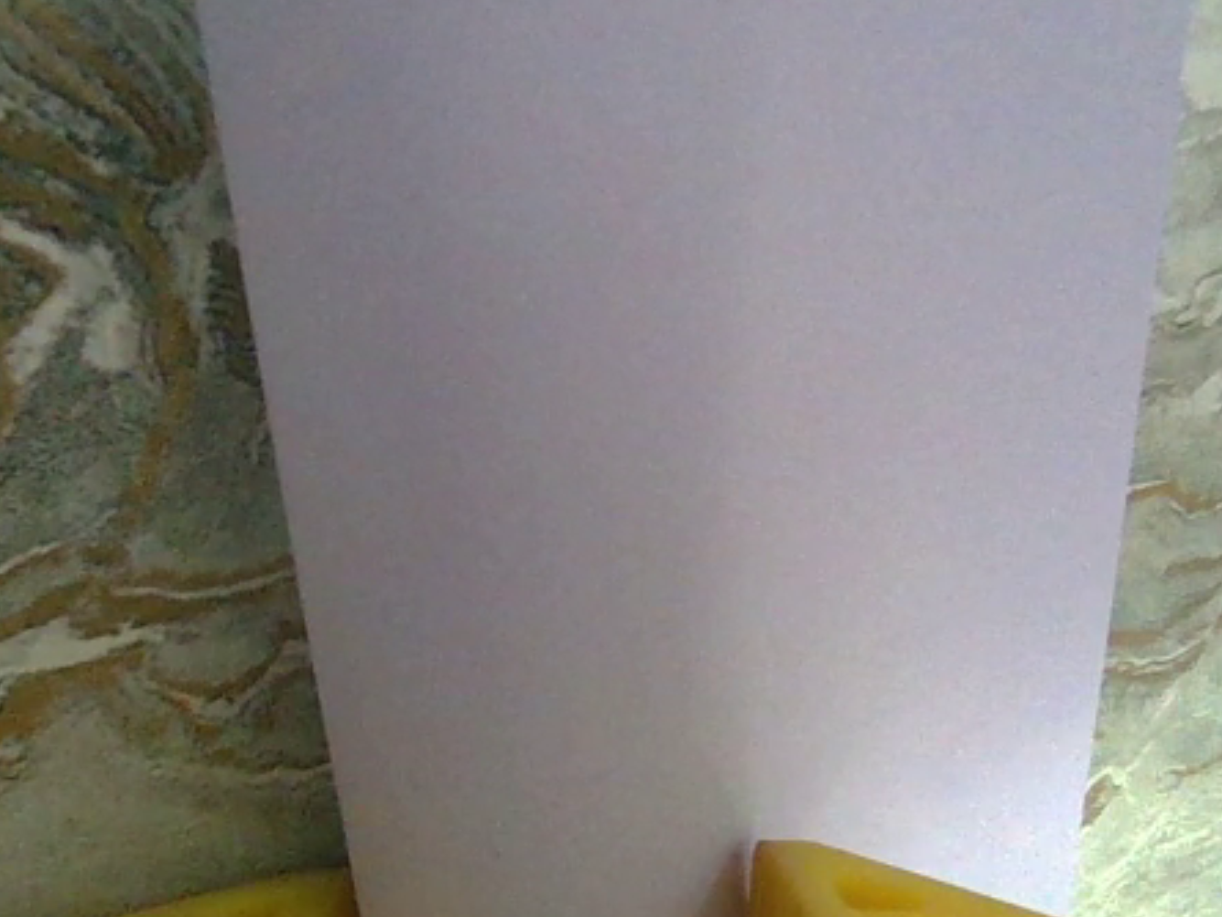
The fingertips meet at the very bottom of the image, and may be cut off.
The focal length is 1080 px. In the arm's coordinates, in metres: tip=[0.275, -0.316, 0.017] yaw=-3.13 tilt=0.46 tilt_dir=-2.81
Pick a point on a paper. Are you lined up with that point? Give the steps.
Paper: at (698, 193)
Where the gripper would land: (547, 903)
Error right in the picture ≈ 0.009 m
Error up in the picture ≈ 0.059 m
Picture right, in the arm's axes = (cos(yaw), sin(yaw)) = (cos(-3.13), sin(-3.13)) = (-1.000, -0.012)
Picture up, in the arm's axes = (-sin(yaw), cos(yaw)) = (0.012, -1.000)
Move = error right · picture right + error up · picture up = 0.009 · (-1.000, -0.012) + 0.059 · (0.012, -1.000) = (-0.008, -0.059) m
New position = tip + move = (0.275, -0.316) + (-0.008, -0.059) = (0.267, -0.375) m
Length of the move = √((-0.008)² + (-0.059)²) = 0.060 m
Lined up (within 0.02 m)? 0.060 ≥ 0.02, so no
